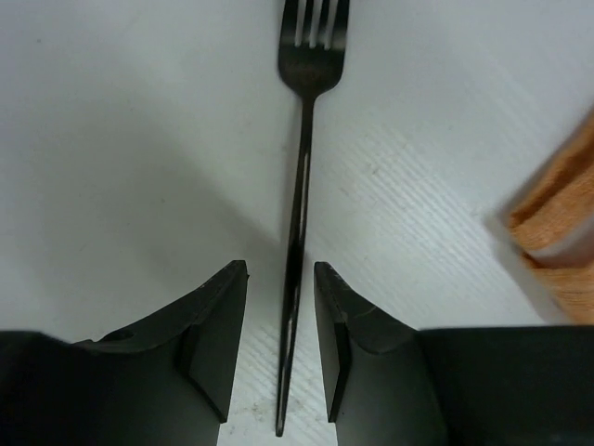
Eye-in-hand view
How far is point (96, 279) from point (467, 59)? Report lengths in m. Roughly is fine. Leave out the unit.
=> 0.18
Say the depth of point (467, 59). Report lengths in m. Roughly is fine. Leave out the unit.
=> 0.15
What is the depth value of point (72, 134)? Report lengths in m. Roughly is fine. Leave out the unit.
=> 0.14
